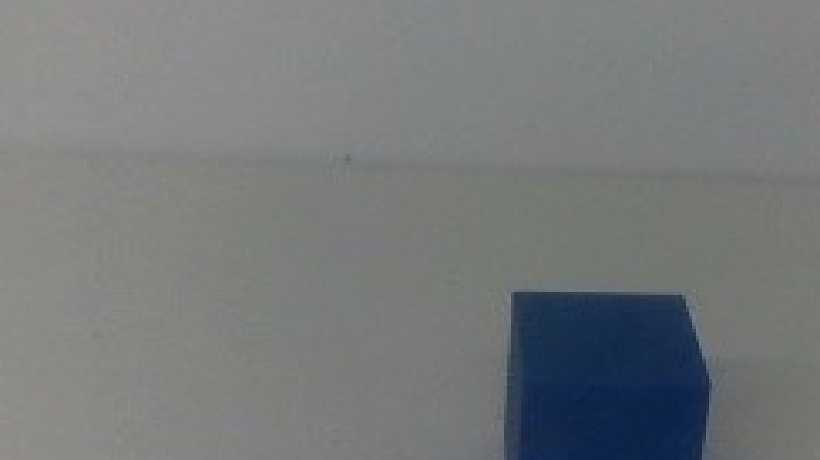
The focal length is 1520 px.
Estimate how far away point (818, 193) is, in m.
0.64
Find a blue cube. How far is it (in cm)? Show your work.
Pixel: (606, 371)
Endpoints: (509, 413), (704, 417)
Apparent size = sqrt((704 - 509)**2 + (417 - 413)**2) = 195 px
Physical size ~ 5.0 cm
Depth = focal length * physical size / apparent size = 1520 * 5.0 / 195 = 39.0 cm
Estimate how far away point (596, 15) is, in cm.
60.4
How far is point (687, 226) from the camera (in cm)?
59.8
